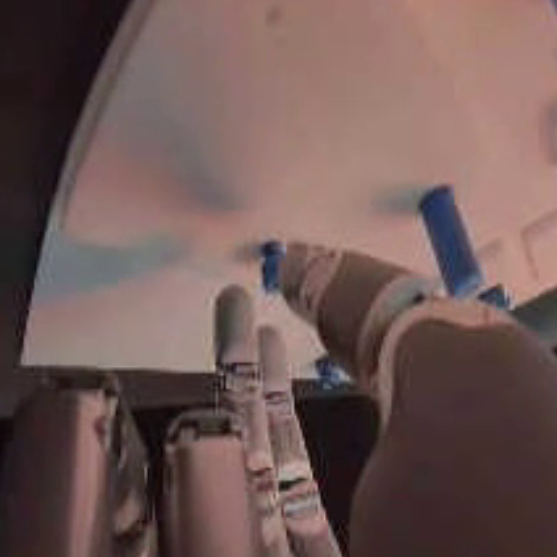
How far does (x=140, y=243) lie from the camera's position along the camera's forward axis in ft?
0.461

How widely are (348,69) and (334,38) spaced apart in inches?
0.42

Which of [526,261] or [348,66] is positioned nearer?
[348,66]

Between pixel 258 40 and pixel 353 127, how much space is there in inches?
1.71

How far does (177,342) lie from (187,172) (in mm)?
116

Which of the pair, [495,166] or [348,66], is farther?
[495,166]

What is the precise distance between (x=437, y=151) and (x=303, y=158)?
0.187 feet

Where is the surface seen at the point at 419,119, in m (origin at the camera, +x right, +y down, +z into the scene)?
(0.049, -0.050, 0.125)

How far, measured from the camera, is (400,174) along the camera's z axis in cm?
14.6

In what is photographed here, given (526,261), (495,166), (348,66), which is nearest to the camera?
(348,66)

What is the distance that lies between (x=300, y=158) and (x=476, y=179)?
90 millimetres

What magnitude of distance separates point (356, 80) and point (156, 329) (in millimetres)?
146

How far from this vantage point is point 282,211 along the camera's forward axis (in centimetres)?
14.8

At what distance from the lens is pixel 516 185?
0.162 m

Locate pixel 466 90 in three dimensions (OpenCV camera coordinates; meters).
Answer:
(0.064, -0.060, 0.117)

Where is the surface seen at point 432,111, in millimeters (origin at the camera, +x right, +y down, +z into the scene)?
(54, -53, 123)

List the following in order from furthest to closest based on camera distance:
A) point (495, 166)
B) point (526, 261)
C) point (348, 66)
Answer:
1. point (526, 261)
2. point (495, 166)
3. point (348, 66)

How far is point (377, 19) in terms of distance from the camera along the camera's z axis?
0.096m

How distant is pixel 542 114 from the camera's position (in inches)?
4.93

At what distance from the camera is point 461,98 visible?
0.392 feet

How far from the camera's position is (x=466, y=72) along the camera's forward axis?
111mm

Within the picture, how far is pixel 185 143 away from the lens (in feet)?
0.372
